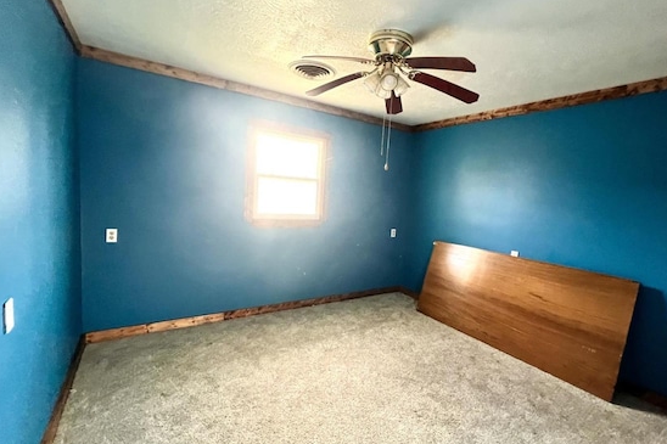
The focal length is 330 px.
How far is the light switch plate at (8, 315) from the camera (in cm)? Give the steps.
Edges: (8, 298), (9, 333)
Physical size ~ 13.4 cm
Size in the image = sqrt((9 - 8)**2 + (333 - 298)**2) = 35 px
Distance from the camera = focal length * physical size / size in the image = 330 * 13.4 / 35 = 126.3 cm
